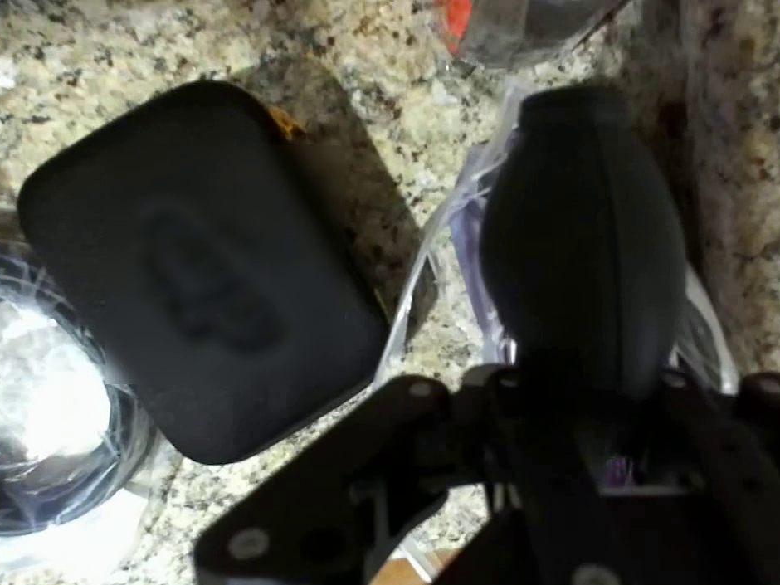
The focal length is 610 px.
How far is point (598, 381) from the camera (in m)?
0.12
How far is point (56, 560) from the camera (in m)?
0.29
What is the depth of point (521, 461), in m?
0.09
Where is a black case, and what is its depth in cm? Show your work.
Location: (185, 239)
Edges: (116, 120), (299, 425)
Size in pixels = √((299 - 116)² + (425 - 120)²) = 356 px
Actual size ≈ 13.0 cm
Distance from the camera = focal length · actual size / size in pixels = 610 · 13.0 / 356 = 22.3 cm
